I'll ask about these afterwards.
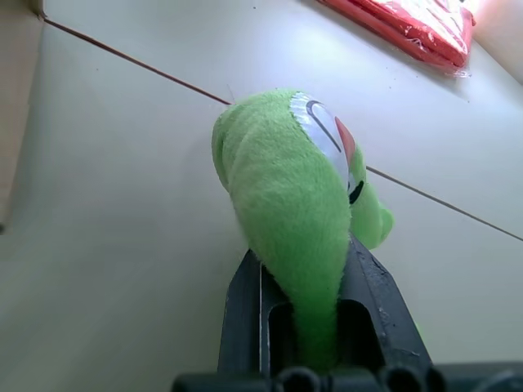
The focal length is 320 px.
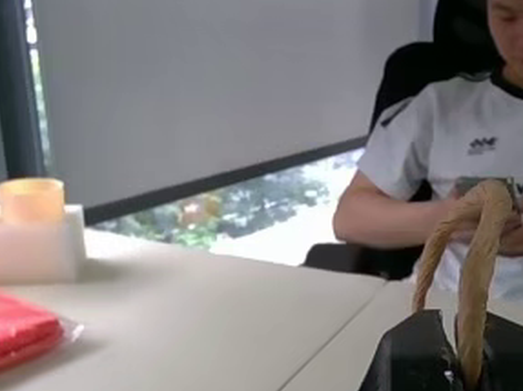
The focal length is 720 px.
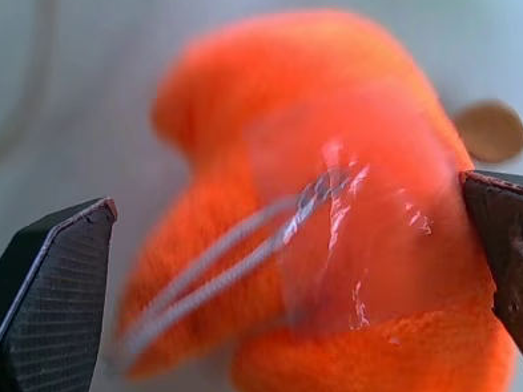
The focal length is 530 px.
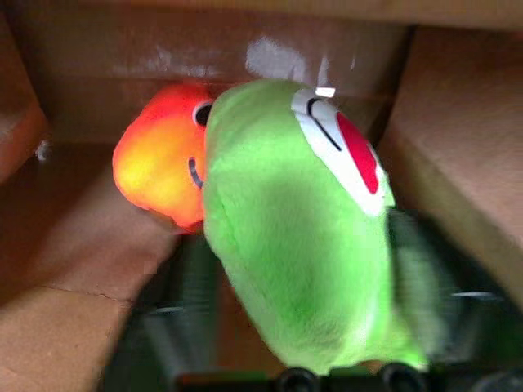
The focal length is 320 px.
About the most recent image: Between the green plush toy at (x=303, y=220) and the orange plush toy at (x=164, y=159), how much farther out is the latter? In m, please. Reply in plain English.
Relative to the green plush toy at (x=303, y=220), the orange plush toy at (x=164, y=159) is further back by 0.08 m.
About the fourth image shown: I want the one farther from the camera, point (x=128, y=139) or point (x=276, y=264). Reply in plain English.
Between point (x=128, y=139) and point (x=276, y=264), the object deeper in the scene is point (x=128, y=139).
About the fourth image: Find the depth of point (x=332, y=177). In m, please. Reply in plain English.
The distance from the camera to point (x=332, y=177) is 0.09 m.
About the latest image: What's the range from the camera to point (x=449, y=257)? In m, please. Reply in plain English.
The scene depth at point (x=449, y=257) is 0.08 m.
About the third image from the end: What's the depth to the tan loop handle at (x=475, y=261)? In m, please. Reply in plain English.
The depth of the tan loop handle at (x=475, y=261) is 0.08 m.
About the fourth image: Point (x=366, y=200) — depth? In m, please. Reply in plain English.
The range from the camera to point (x=366, y=200) is 0.10 m.
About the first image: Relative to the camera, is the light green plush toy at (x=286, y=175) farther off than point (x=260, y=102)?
no
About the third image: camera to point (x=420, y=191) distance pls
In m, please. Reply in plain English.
The estimated depth of point (x=420, y=191) from the camera is 0.10 m.
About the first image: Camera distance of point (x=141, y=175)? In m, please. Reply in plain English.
The camera is separated from point (x=141, y=175) by 0.13 m.
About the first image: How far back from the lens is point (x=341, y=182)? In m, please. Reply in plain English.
The z-distance from the camera to point (x=341, y=182) is 0.07 m.
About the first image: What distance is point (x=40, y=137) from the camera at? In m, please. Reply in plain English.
Point (x=40, y=137) has a depth from the camera of 0.12 m.
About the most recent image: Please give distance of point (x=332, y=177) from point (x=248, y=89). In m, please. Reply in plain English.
The Euclidean distance from point (x=332, y=177) to point (x=248, y=89) measures 0.06 m.
